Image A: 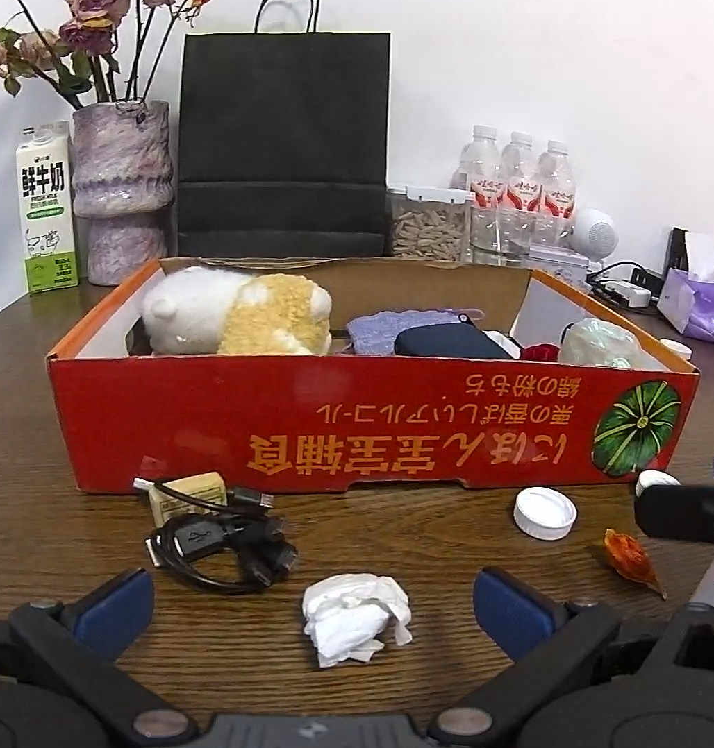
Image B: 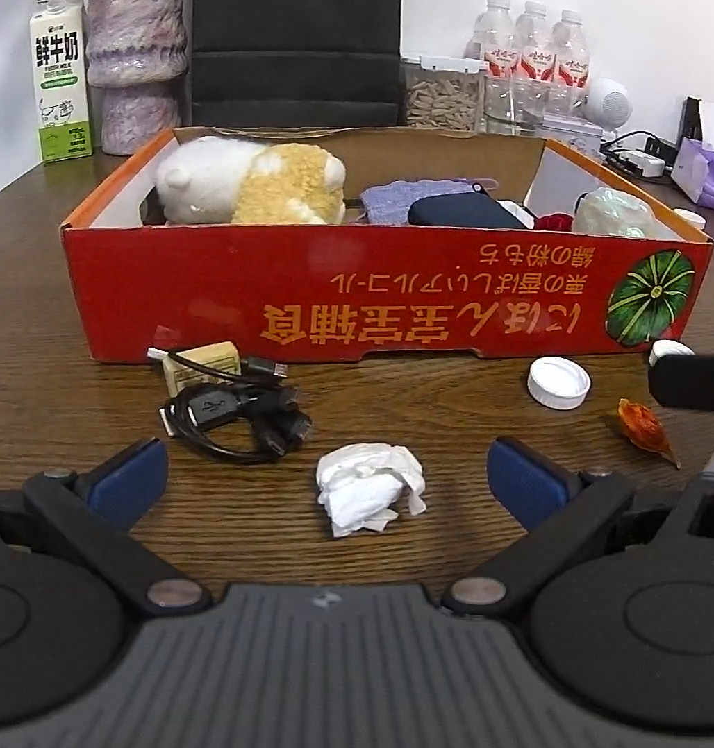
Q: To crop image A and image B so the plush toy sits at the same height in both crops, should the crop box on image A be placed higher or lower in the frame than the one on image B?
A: Lower
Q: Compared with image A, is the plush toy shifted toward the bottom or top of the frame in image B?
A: Top
